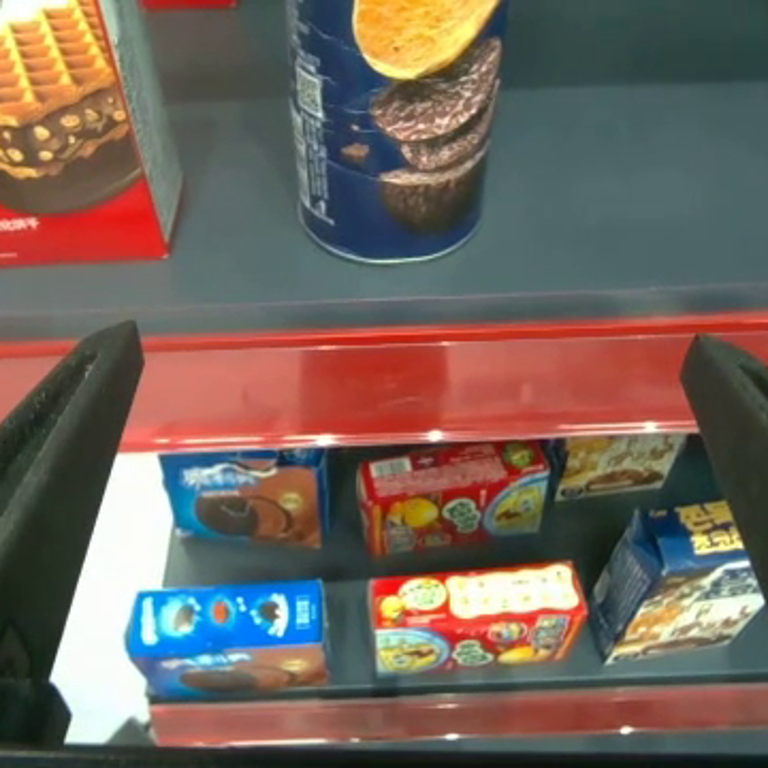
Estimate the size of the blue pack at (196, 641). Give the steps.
Actual span ≈ 13.2 cm
Edges: (126, 646), (322, 634)
Apparent span = √((322 − 126)² + (646 − 634)²) = 196 px
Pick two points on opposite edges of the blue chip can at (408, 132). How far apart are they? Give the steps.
Actual span ≈ 5.8 cm
Edges: (295, 132), (489, 132)
Apparent span = 489 − 295 = 194 px
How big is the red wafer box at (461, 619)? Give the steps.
Actual span ≈ 14.4 cm
Edges: (375, 628), (585, 608)
Apparent span = √((585 − 375)² + (628 − 608)²) = 211 px
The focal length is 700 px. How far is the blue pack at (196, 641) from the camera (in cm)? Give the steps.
Distance = focal length × actual span / apparent span = 700 × 13.2 / 196 = 47.1 cm
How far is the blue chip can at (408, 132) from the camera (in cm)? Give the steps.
Distance = focal length × actual span / apparent span = 700 × 5.8 / 194 = 20.9 cm
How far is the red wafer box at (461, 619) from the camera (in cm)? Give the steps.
Distance = focal length × actual span / apparent span = 700 × 14.4 / 211 = 47.8 cm
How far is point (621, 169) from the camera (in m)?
0.26
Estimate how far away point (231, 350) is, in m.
0.22
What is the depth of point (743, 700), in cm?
50.2
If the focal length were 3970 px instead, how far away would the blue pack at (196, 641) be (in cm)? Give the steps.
Distance = focal length × actual span / apparent span = 3970 × 13.2 / 196 = 267.4 cm
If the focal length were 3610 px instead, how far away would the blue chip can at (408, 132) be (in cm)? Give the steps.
Distance = focal length × actual span / apparent span = 3610 × 5.8 / 194 = 107.9 cm
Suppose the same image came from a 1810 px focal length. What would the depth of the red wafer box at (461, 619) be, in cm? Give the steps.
Distance = focal length × actual span / apparent span = 1810 × 14.4 / 211 = 123.5 cm
